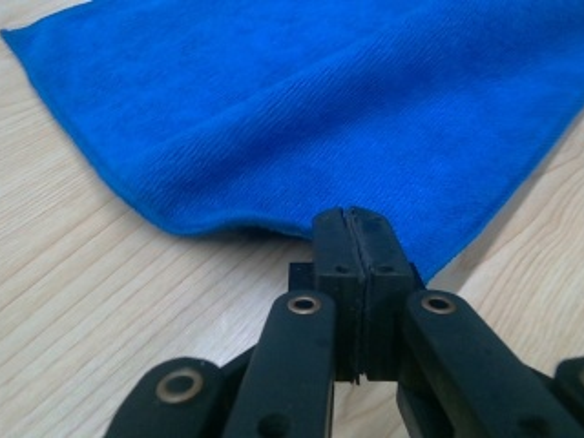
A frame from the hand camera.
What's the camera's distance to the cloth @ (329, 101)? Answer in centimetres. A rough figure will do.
About 18 centimetres
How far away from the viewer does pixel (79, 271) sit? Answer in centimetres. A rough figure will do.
About 16 centimetres
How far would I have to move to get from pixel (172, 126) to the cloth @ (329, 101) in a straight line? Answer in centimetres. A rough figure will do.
About 8 centimetres
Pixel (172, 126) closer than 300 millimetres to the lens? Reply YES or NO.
YES
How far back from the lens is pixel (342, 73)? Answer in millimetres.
About 178 millimetres
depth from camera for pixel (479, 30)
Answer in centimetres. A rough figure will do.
About 19 centimetres
